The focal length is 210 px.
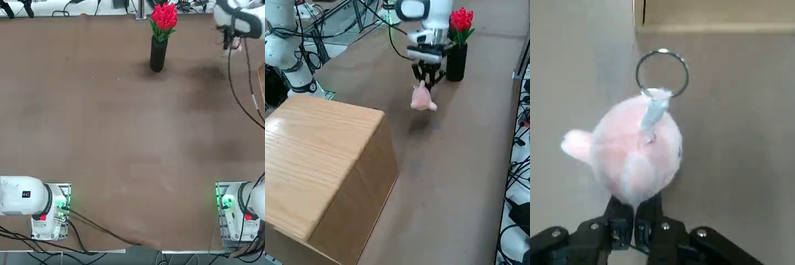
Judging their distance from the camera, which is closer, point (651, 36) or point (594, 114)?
point (594, 114)

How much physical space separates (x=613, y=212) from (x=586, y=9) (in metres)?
0.397

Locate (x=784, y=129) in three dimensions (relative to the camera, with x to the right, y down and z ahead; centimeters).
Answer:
(22.0, -0.4, 39.7)

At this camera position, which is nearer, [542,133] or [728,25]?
[542,133]

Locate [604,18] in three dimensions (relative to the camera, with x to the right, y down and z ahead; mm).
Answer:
(-107, -208, 386)

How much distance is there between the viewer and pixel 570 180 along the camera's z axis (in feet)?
1.113

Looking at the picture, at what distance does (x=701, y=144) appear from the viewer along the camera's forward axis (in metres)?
0.374

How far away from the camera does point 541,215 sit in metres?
0.326

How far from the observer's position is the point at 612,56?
0.378m

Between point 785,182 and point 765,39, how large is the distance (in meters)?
0.269

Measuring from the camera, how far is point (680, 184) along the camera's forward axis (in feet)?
1.179

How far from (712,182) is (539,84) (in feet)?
1.121

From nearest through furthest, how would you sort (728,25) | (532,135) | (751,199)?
(532,135), (751,199), (728,25)

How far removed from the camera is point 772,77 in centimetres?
40.9

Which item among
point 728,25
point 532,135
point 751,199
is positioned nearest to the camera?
point 532,135

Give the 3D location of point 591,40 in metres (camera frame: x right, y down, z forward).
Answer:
(-0.129, -0.166, 0.377)

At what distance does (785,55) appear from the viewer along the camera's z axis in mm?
420

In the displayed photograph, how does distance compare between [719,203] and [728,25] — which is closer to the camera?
[719,203]

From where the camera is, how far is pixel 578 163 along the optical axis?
0.344 meters

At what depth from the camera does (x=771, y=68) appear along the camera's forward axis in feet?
1.350

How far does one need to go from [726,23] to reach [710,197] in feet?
1.026

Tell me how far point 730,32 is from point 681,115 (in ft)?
0.622

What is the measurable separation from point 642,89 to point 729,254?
30.8cm
